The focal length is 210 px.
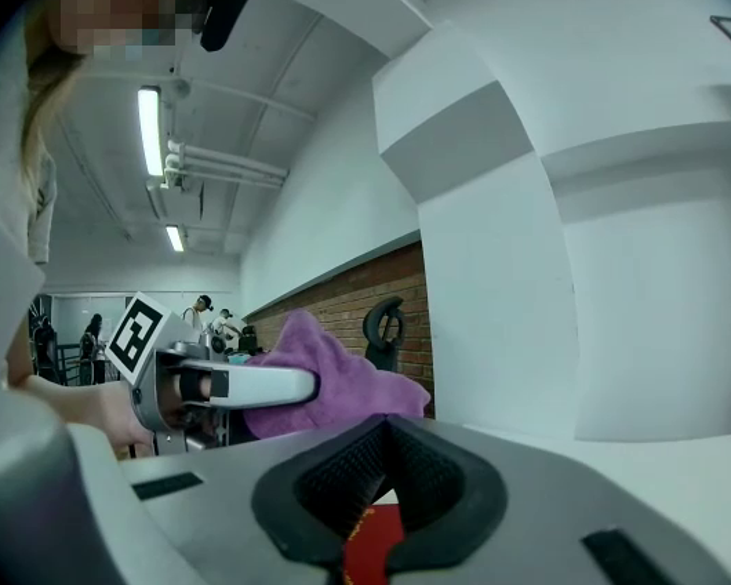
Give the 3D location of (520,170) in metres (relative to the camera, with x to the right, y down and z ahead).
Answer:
(0.386, -0.324, 0.409)

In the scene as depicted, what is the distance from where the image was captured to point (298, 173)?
6.068ft

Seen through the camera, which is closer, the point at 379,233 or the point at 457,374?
the point at 457,374

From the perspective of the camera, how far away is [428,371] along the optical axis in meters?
0.847

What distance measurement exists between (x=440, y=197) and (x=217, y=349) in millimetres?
672

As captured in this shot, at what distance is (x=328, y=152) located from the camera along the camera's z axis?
1382 millimetres

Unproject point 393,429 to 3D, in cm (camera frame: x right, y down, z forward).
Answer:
(1.3, 6.9, 9.1)

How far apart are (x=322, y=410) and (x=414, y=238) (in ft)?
2.575

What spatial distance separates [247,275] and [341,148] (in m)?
3.245

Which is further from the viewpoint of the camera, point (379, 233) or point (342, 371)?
point (379, 233)

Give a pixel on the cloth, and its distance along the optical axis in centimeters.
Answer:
(320,362), 15.5 centimeters

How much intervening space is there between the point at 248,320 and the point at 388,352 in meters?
4.569

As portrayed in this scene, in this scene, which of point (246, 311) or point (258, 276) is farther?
point (246, 311)

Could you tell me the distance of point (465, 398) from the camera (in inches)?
19.93

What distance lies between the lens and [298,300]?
1.980 m

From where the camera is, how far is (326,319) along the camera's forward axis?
1548 millimetres

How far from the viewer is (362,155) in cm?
105.9

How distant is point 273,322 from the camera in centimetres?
269.0

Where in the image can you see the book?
(371, 556)
